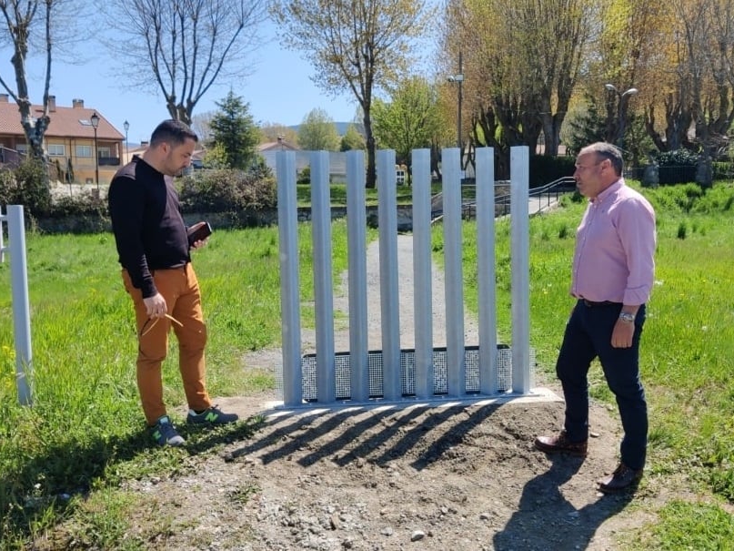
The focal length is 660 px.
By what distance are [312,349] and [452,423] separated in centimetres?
281

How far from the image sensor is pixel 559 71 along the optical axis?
3088 cm

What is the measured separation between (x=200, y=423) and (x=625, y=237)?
9.45 feet

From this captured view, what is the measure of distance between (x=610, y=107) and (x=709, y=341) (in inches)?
1125

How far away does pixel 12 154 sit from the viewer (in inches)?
1092

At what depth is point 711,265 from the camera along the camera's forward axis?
39.4ft

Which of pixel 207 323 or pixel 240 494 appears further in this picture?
pixel 207 323

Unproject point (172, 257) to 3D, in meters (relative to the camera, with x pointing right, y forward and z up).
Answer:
(-1.18, 4.02, 0.11)

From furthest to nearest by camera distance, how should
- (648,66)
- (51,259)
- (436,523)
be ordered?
(648,66), (51,259), (436,523)

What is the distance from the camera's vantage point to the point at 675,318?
728 cm

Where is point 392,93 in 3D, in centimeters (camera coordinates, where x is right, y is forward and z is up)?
(146, 3801, 1043)

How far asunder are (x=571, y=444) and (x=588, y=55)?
31.4 m

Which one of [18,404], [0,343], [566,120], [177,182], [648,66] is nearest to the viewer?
[18,404]

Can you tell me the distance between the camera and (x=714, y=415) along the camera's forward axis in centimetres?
458

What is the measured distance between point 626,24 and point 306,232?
22.2 metres

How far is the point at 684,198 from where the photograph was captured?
83.4 ft

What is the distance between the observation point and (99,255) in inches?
690

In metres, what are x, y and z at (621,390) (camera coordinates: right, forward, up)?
(1.39, 3.62, -0.62)

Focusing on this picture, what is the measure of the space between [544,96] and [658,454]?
30350 mm

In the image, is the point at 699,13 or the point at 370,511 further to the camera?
the point at 699,13

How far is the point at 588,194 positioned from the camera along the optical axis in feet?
12.1

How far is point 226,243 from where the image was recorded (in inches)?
775

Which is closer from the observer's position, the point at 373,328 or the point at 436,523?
the point at 436,523
